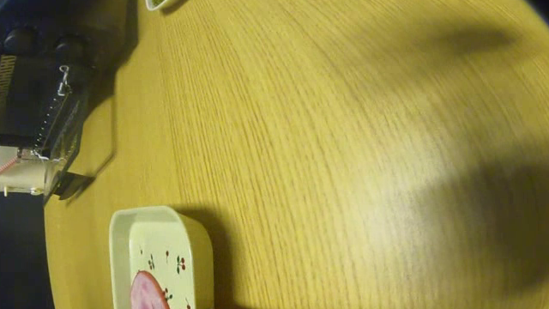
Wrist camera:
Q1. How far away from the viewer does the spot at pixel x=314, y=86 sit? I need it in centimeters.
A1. 13cm.

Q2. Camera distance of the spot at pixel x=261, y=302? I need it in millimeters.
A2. 123mm.

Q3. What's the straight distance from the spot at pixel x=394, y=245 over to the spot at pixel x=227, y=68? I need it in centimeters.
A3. 15cm.

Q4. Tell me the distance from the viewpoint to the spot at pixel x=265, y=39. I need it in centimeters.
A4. 16cm.

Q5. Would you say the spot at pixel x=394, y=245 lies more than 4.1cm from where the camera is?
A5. Yes.

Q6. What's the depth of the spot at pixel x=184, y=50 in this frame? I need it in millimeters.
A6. 212mm.

